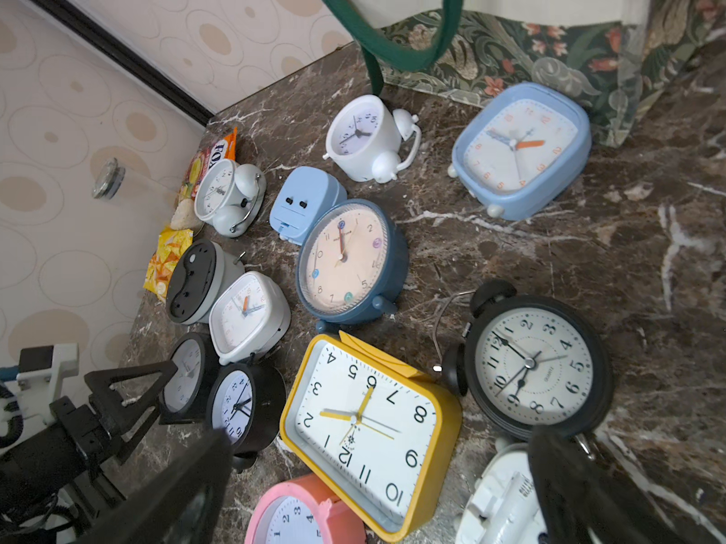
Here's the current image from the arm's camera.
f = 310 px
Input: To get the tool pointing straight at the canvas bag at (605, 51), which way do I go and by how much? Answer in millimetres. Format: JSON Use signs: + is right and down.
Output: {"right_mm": 141, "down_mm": -117}
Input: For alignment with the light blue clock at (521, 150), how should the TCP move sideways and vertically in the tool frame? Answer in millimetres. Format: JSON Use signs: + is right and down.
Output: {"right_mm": 112, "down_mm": -59}
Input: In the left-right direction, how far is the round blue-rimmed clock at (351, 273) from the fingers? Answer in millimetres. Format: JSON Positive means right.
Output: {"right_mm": -29}
